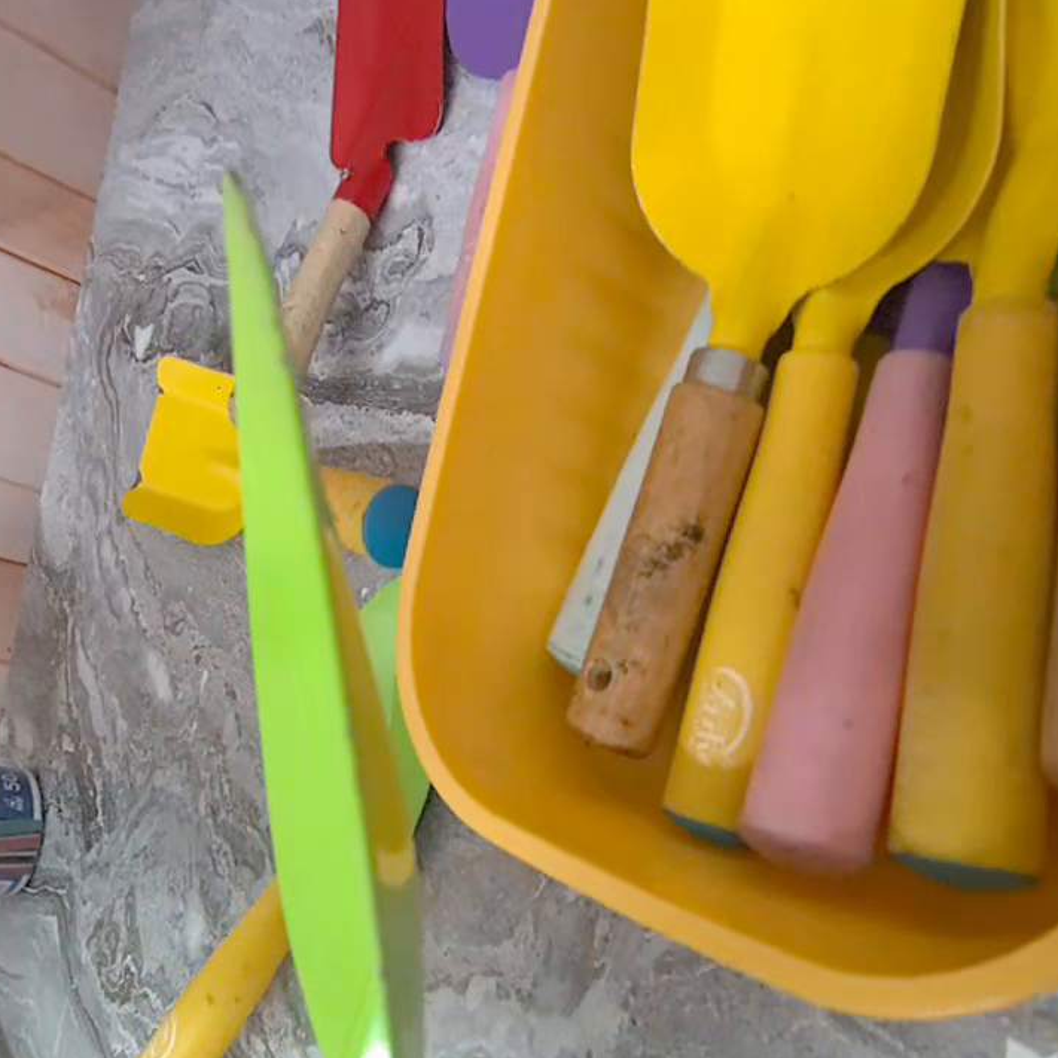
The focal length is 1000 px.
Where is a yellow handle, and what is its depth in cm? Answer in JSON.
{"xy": [966, 773], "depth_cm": 17.2}
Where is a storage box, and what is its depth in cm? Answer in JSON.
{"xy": [579, 308], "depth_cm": 25.5}
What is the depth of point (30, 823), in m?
0.528
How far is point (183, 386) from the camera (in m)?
0.444
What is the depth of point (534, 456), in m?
0.254
